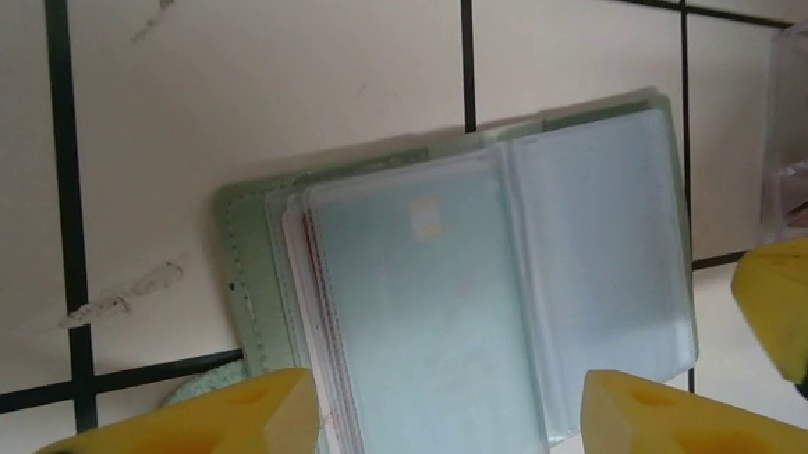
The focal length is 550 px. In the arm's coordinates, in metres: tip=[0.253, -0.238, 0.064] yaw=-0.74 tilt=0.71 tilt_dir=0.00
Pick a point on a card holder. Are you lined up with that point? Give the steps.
Card holder: at (459, 290)
Spot straight below the gripper: (337, 329)
Offset right in the image ≈ 0.035 m
Offset up in the image ≈ 0.006 m
Image right, in the arm's axes = (cos(yaw), sin(yaw)) = (cos(-0.74), sin(-0.74)) = (0.738, -0.674)
Image up, in the arm's axes = (-sin(yaw), cos(yaw)) = (0.674, 0.738)
Move = offset right · image right + offset up · image up = 0.035 · (0.738, -0.674) + 0.006 · (0.674, 0.738) = (0.030, -0.019) m
New position = tip + move = (0.253, -0.238) + (0.030, -0.019) = (0.283, -0.257) m
Distance to move = √(0.030² + (-0.019)²) = 0.036 m
Lined up (within 0.02 m)? 0.036 ≥ 0.02, so no
